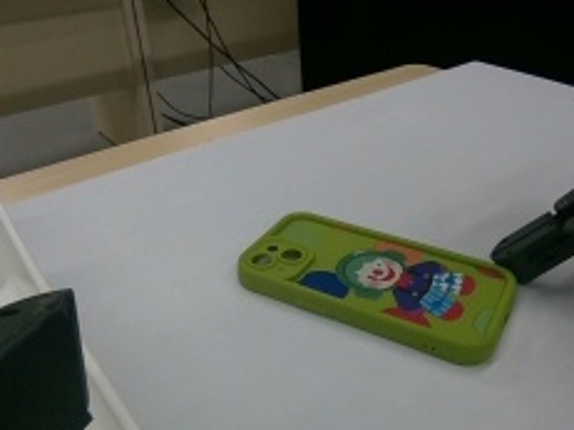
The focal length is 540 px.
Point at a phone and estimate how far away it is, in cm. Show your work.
Location: (401, 287)
Opposite edges: (260, 241), (505, 323)
Span in the image = sqrt((505 - 260)^2 + (323 - 241)^2) = 258 px
Actual span: about 14.7 cm
Distance = focal length * actual span / span in the image = 540 * 14.7 / 258 = 30.8 cm
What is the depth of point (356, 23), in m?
1.462
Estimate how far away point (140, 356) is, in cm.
26.6
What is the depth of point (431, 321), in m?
0.273
